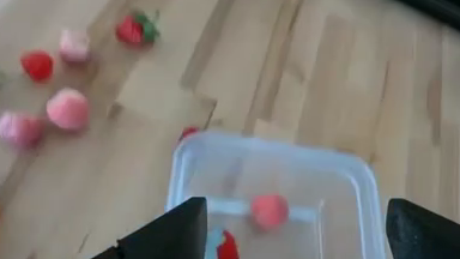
I need to center on the tupperware at (357, 186). Shift left or right?

right

How far must you still advance to be level with the tupperware at (357, 186), in millimeters? Digits only.

208

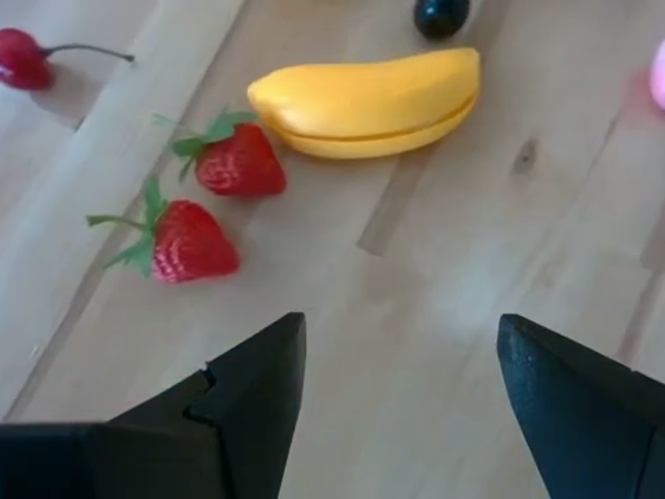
I need to center on the cherry. Shift left or right?

left

How far must you still advance to be level with the banana, in millimeters? Digits only.

77

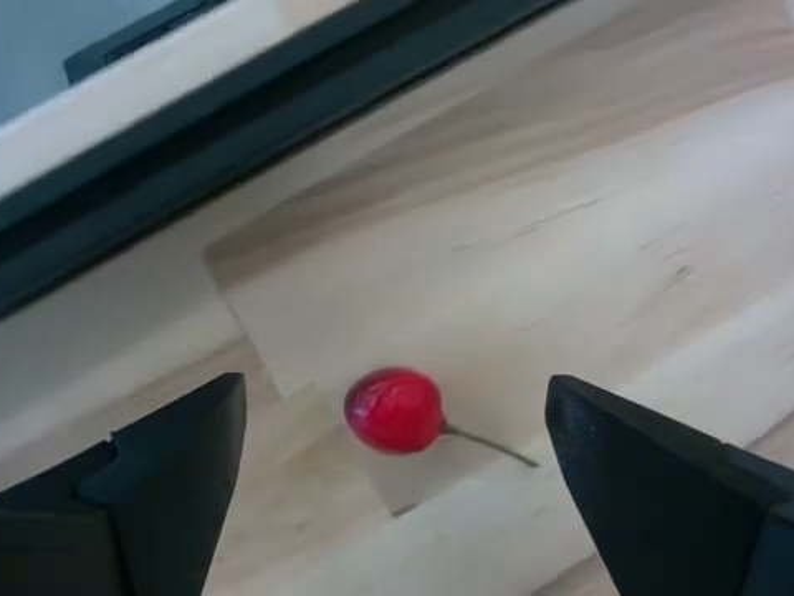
How far must you still advance to be level with the red cherry at (394, 411), in millimeters? Digits only.

12

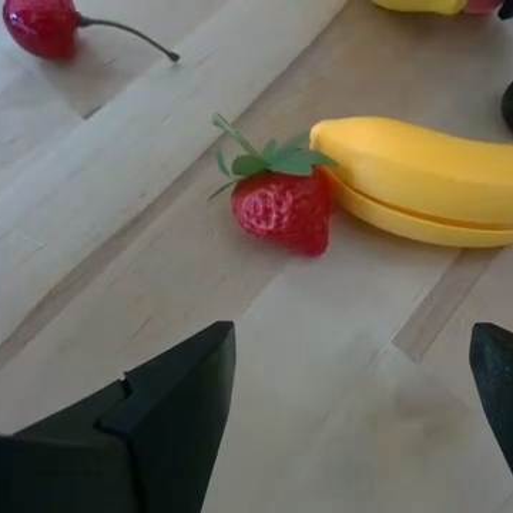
How far must you still advance to be level with the strawberry at (280, 207), in millimeters? Digits only.

36

